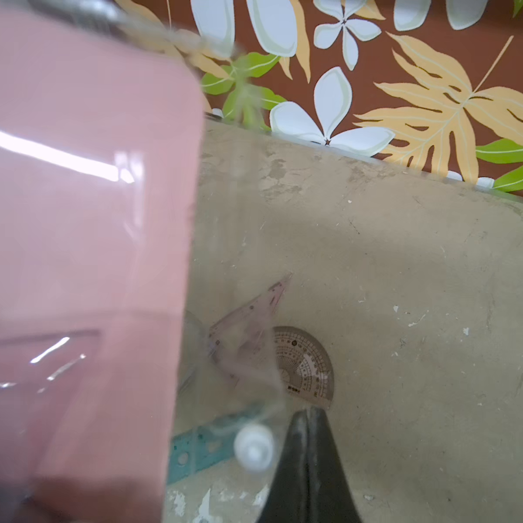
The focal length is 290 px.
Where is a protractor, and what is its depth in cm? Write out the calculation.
Pixel: (305, 367)
Edges: (279, 370), (331, 364)
Size in the image = √((331 - 279)² + (370 - 364)²) = 52 px
Real size ≈ 5.0 cm
Depth = focal length · real size / size in the image = 290 · 5.0 / 52 = 27.9 cm
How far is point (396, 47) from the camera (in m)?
0.395
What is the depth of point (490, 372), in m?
0.277
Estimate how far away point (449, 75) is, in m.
0.391
